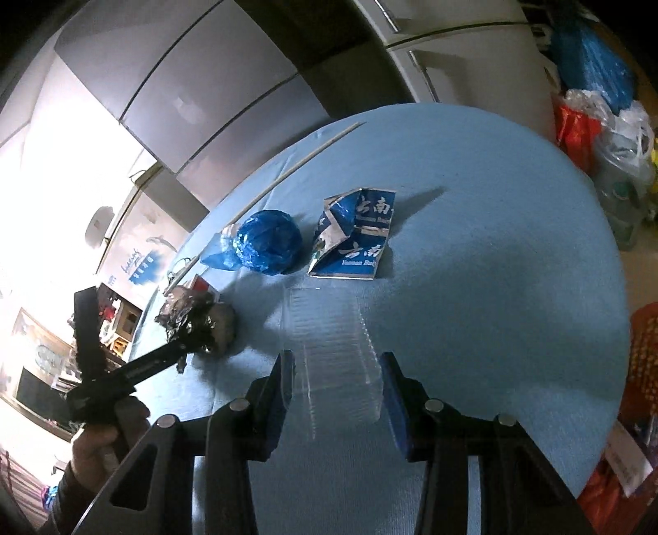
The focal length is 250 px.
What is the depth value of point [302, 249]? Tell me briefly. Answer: The distance between the lens and point [302, 249] is 0.270 m.
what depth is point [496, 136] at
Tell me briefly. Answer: Point [496, 136] has a depth from the camera of 0.204 m.
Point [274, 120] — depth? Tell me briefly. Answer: From the lens, point [274, 120] is about 0.603 m away.
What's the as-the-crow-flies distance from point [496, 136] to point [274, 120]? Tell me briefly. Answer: From point [496, 136] to point [274, 120] it is 0.621 m.
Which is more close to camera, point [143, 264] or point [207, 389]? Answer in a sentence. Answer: The nearer to the camera, of point [143, 264] and point [207, 389], is point [207, 389].
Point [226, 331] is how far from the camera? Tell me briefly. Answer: The picture puts point [226, 331] at a depth of 0.241 m.
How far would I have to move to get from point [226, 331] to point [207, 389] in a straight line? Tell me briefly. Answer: distance from point [226, 331] to point [207, 389] is roughly 0.069 m
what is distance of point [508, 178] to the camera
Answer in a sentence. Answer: In this image, the depth of point [508, 178] is roughly 0.168 m.
